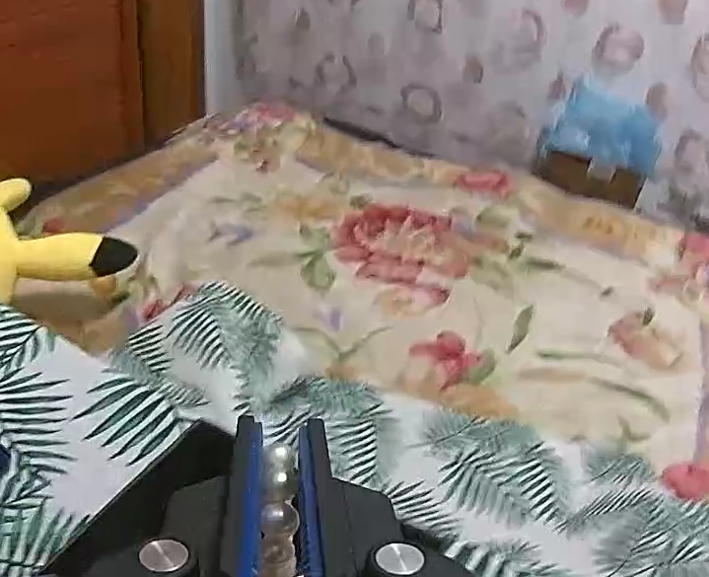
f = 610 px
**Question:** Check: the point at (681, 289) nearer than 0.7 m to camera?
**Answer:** no

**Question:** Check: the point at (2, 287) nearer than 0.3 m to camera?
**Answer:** no

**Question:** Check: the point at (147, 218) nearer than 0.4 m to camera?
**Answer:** no

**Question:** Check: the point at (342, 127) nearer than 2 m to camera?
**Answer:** yes

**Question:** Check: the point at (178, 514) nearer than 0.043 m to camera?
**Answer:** no

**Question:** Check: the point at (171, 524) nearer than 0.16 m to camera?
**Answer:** yes

